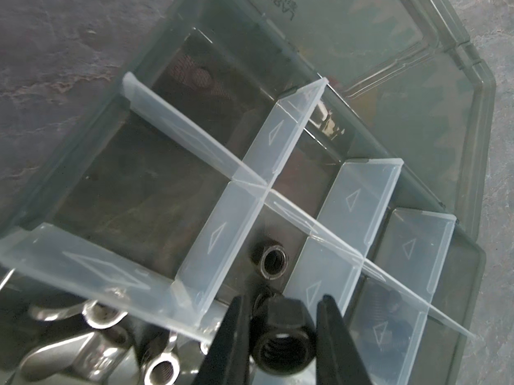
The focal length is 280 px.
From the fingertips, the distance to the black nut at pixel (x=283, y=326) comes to 0.006 m.
